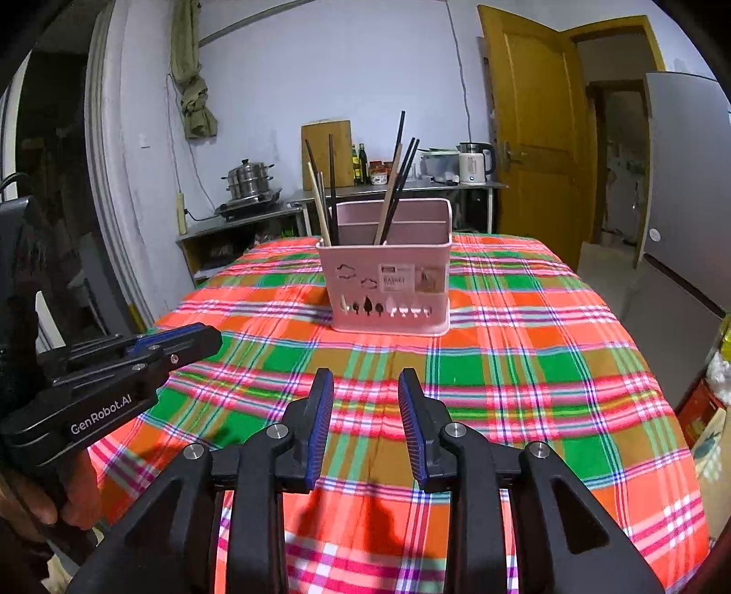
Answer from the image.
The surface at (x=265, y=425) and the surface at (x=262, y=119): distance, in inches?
About 73.3 inches
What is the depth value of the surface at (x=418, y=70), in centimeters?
About 132.1 centimeters
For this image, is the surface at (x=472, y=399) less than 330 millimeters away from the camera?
Yes
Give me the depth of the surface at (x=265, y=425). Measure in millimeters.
About 231 millimeters
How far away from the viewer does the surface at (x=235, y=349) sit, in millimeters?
About 332 millimeters
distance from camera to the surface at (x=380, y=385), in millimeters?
About 262 millimeters
